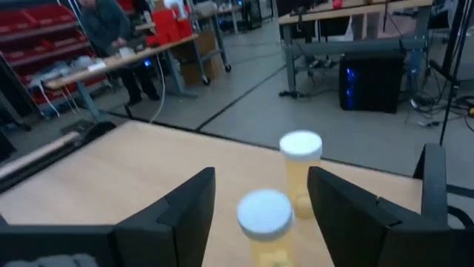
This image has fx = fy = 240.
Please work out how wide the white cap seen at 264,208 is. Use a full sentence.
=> The physical width of the white cap seen at 264,208 comes out to 2.6 centimeters.
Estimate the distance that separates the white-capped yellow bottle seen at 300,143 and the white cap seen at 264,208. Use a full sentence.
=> The distance of the white-capped yellow bottle seen at 300,143 from the white cap seen at 264,208 is about 5.4 centimeters.
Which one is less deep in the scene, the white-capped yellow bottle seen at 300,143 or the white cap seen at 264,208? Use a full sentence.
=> In the comparison between the white-capped yellow bottle seen at 300,143 and the white cap seen at 264,208, the closer to the camera is the white cap.
